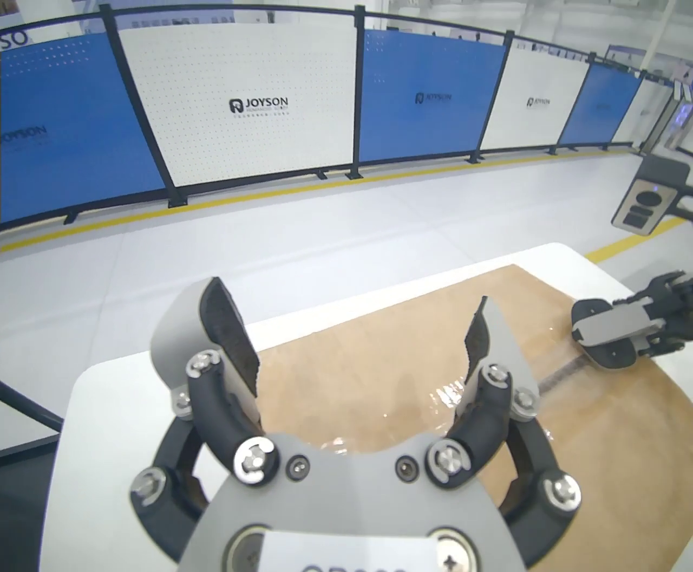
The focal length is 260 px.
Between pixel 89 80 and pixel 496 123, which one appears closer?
pixel 89 80

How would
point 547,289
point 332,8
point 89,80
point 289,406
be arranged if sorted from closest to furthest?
point 289,406 < point 547,289 < point 89,80 < point 332,8

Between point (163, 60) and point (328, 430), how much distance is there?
2.167 metres

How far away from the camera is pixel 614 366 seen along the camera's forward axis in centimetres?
18.1

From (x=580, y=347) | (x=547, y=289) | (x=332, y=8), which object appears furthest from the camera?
(x=332, y=8)

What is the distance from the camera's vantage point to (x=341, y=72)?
181.3cm

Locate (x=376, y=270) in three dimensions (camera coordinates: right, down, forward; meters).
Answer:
(0.136, -0.093, 1.501)

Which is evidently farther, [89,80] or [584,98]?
[584,98]

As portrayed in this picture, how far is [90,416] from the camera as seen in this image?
30.6cm

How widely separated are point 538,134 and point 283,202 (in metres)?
3.079

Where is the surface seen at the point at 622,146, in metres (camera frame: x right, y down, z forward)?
(4.345, -2.253, 3.742)

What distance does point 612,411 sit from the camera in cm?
16.9

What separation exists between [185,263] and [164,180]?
2.691 feet

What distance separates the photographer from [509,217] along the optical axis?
6.580ft

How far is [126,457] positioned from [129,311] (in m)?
1.247

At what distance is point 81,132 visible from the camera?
4.707 feet

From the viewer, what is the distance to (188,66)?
57.29 inches

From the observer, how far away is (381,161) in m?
2.420

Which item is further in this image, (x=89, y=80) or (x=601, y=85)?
(x=601, y=85)

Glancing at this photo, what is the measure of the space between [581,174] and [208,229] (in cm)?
383.0

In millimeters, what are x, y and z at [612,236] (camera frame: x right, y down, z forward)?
(2030, -385, 1902)

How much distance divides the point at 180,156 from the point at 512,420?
2.304 metres

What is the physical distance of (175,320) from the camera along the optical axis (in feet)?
0.252
